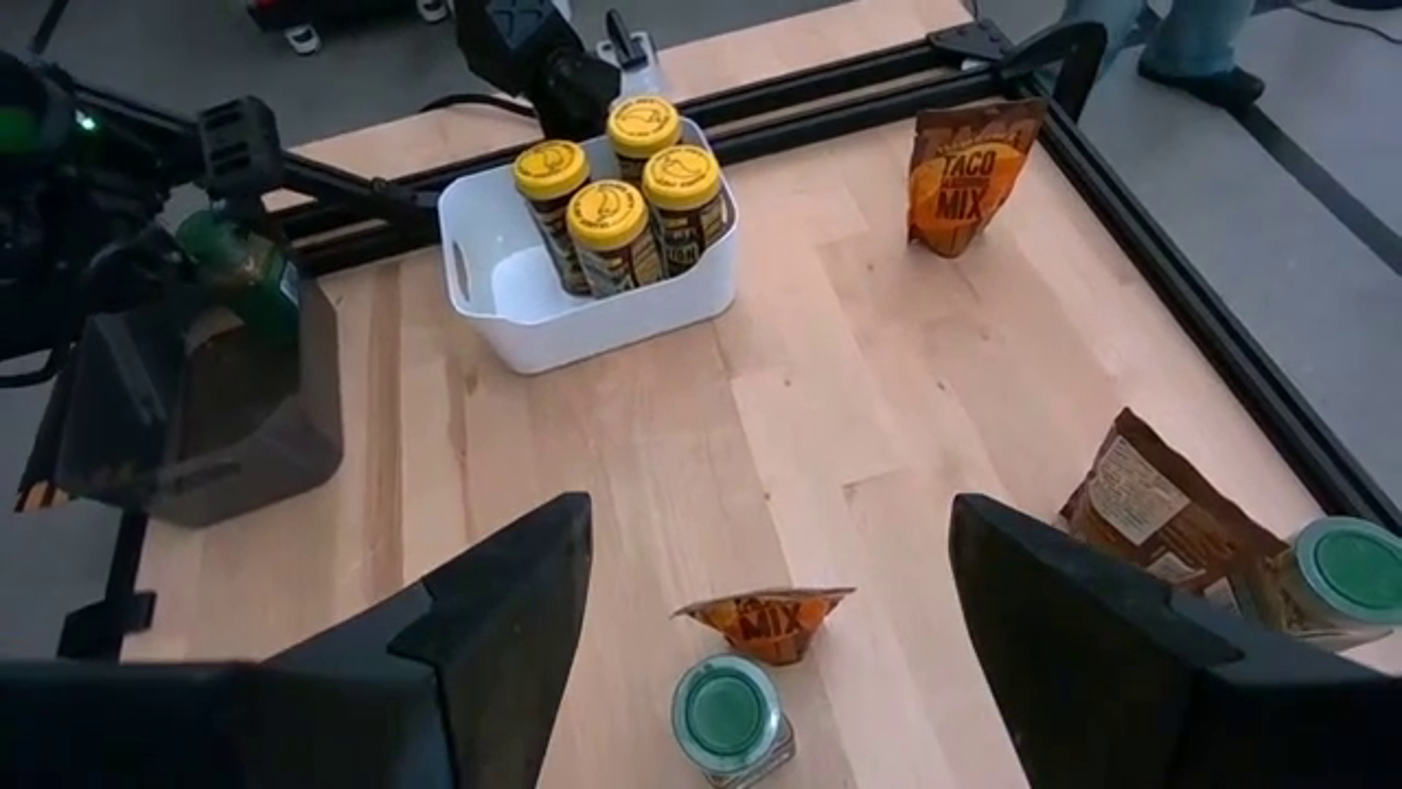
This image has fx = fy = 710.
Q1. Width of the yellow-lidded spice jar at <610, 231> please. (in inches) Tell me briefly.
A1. It's about 1.9 inches across.

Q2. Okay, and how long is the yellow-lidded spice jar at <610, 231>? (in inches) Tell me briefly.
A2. I'd put the yellow-lidded spice jar at <610, 231> at 2.7 inches.

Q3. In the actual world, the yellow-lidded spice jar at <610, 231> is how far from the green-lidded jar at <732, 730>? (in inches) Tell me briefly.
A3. It comes to 11.2 inches.

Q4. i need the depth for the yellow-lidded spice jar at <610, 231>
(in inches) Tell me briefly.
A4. 16.9 inches, roughly.

